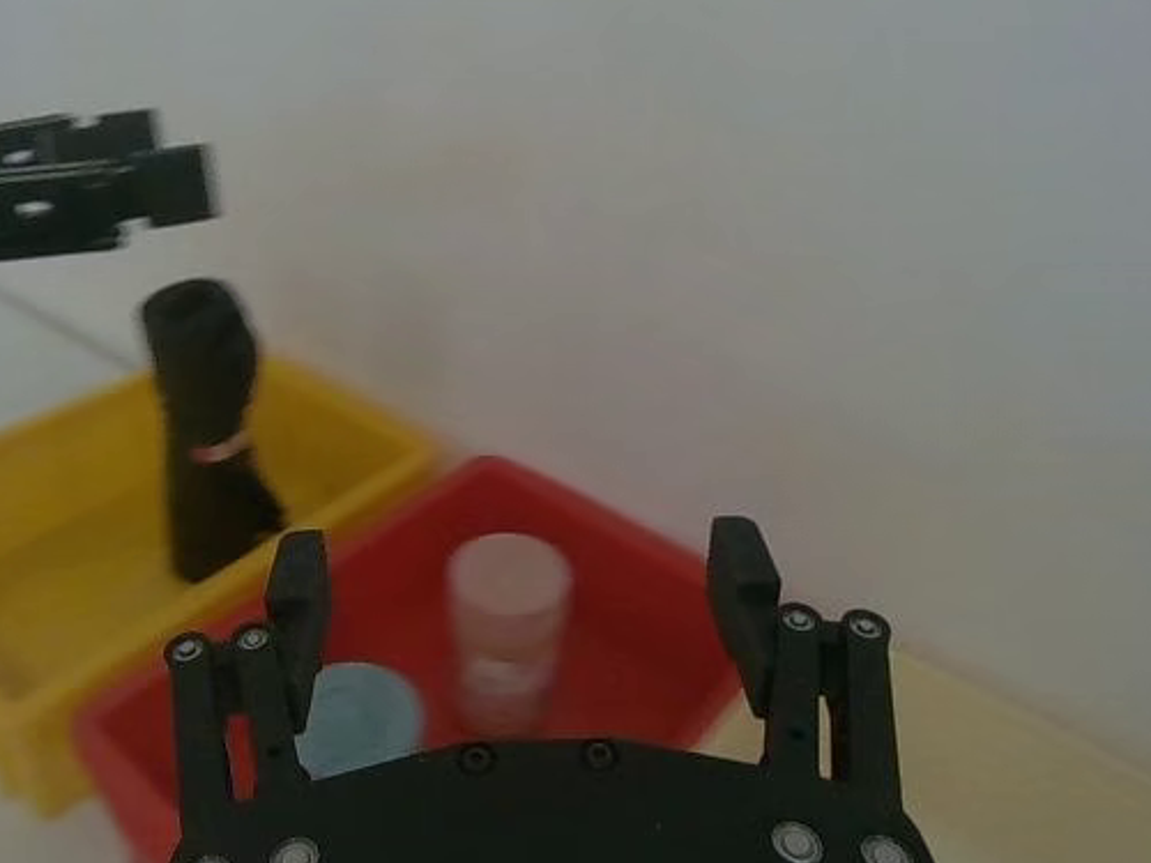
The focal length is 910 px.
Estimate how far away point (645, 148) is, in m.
0.373
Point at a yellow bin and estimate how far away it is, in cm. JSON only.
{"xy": [5, 562], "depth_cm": 47.4}
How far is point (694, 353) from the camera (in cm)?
39.6
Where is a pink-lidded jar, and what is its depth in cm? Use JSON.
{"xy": [507, 576], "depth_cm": 38.0}
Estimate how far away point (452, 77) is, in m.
0.415
